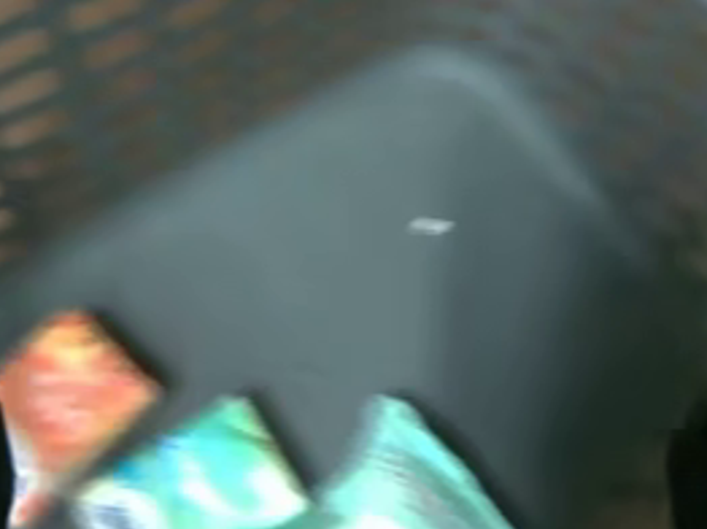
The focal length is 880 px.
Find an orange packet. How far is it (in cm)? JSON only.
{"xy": [74, 392], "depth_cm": 34.7}
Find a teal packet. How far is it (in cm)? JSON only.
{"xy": [201, 492], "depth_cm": 33.6}
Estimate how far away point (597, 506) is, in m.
0.373
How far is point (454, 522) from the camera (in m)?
0.339
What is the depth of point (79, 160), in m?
0.366
